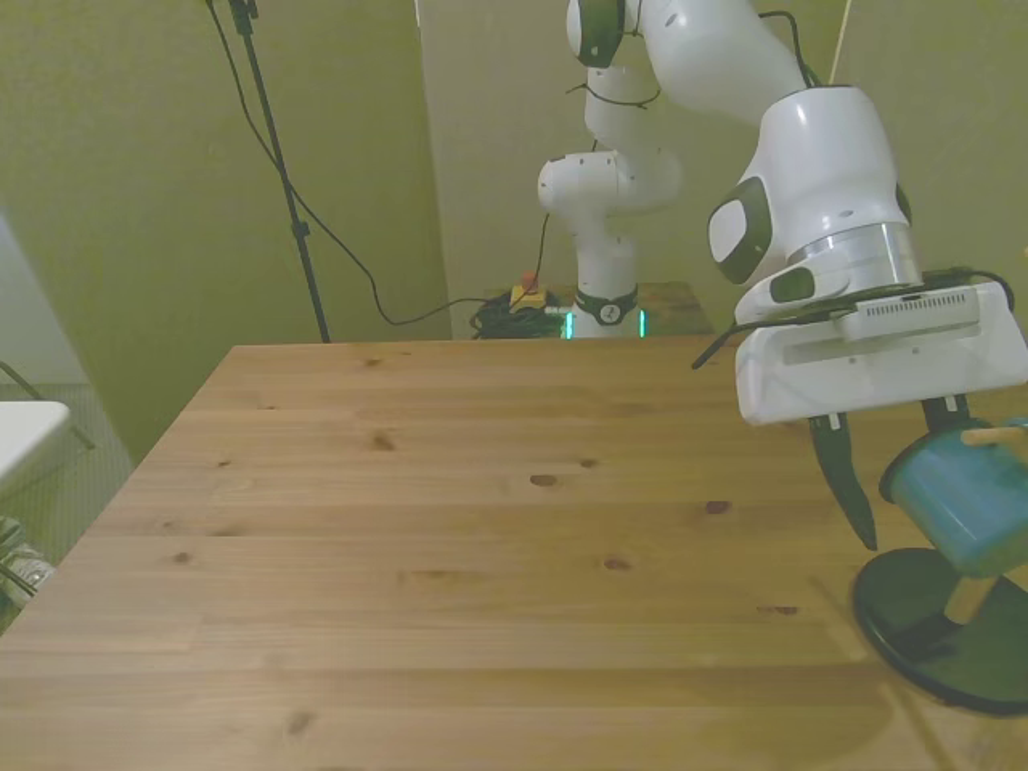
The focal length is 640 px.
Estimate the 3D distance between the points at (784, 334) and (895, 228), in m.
0.10
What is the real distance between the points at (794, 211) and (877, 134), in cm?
7.6
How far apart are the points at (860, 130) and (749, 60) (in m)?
0.20
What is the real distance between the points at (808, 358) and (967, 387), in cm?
11.0
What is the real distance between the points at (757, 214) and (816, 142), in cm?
7.0
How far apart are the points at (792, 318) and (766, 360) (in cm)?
3.5
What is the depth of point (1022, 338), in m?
0.45
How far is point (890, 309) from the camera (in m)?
0.45
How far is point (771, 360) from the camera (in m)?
0.47
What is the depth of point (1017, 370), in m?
0.45
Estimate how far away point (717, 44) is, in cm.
61.5
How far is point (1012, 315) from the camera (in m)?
0.46
